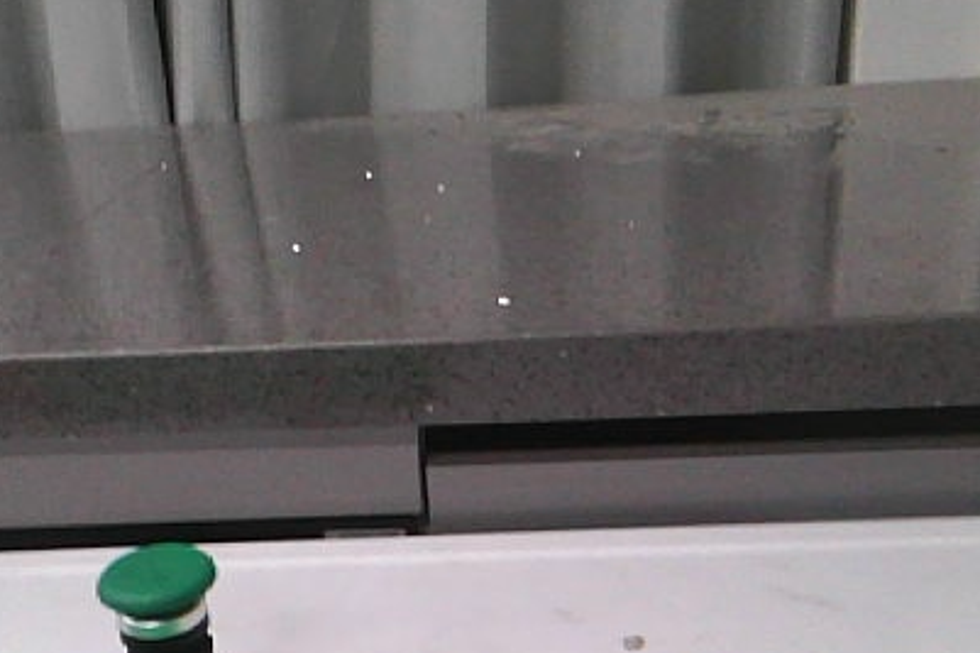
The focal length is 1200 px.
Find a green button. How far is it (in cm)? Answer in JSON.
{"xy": [155, 580], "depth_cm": 38.2}
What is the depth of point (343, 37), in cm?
102.2
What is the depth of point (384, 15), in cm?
101.5
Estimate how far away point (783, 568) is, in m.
0.51
